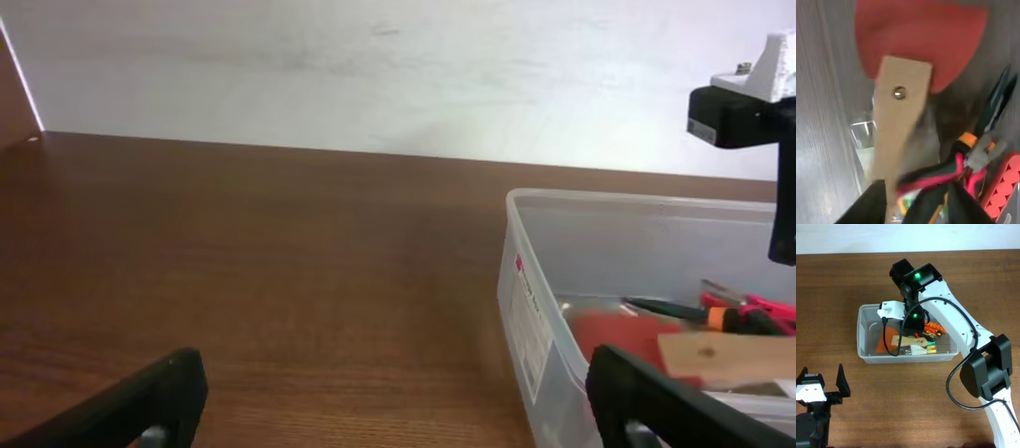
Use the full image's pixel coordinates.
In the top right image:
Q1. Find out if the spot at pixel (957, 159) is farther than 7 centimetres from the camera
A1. Yes

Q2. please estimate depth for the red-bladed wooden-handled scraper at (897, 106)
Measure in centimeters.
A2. 14.6 centimetres

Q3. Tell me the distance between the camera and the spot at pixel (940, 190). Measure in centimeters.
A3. 15.1 centimetres

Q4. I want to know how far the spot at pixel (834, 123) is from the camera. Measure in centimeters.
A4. 20.3 centimetres

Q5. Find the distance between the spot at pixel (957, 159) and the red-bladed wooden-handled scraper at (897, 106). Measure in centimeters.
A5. 6.0 centimetres

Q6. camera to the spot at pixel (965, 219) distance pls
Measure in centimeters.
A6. 6.2 centimetres

